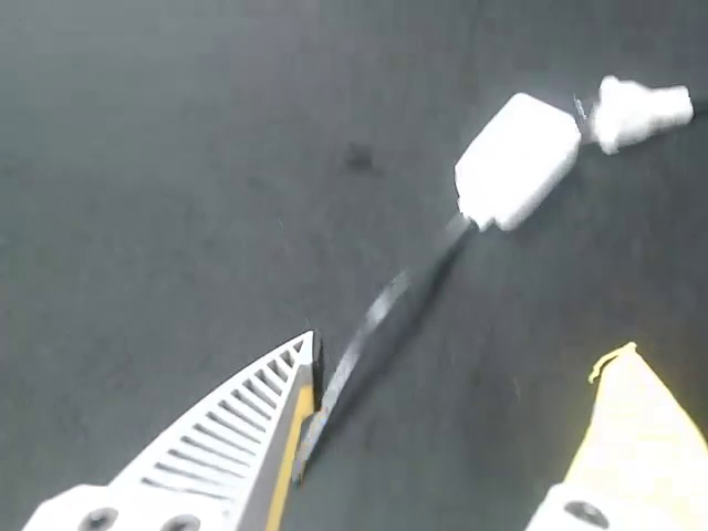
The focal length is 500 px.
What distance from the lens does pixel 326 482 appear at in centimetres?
18.1

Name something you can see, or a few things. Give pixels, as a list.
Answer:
- black cable [376,321]

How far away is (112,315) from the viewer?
22.7cm

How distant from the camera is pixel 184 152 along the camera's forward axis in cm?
26.3

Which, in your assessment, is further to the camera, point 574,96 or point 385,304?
point 574,96

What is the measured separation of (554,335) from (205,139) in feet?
0.630

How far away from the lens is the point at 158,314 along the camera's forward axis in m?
0.223

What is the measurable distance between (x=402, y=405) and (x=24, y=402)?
16.1 cm

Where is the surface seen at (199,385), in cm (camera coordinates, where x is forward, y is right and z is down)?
(20.6, -5.8, 5.2)

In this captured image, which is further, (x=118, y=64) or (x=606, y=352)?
(x=118, y=64)

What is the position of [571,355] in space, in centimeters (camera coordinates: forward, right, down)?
(18.7, 8.5, 3.6)

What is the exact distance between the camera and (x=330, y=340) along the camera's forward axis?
20.5cm

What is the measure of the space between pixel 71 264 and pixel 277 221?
103mm

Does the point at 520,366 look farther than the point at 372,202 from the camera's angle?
No

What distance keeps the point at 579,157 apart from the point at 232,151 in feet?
0.538

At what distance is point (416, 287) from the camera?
0.208 metres

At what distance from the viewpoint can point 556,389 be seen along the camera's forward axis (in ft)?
0.598

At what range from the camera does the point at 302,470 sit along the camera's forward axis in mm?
183
